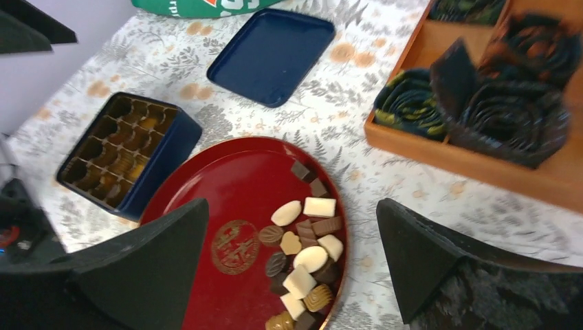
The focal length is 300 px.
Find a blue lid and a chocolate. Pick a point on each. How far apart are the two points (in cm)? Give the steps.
Blue lid: pixel (260, 68), depth ≈ 51.6 cm
Chocolate: pixel (272, 233), depth ≈ 36.0 cm
Offset across the image ≈ 25.4 cm
Depth offset = 51.6 - 36.0 = 15.6 cm
Total distance = √(offset across the image² + depth offset²) = √(25.4² + 15.6²) = 29.8 cm
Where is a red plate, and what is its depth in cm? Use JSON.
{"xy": [237, 174], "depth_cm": 43.1}
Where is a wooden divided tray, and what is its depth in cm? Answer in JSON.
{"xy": [551, 183], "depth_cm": 26.7}
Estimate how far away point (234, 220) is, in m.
0.401
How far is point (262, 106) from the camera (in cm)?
47.8
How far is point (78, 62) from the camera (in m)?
0.760
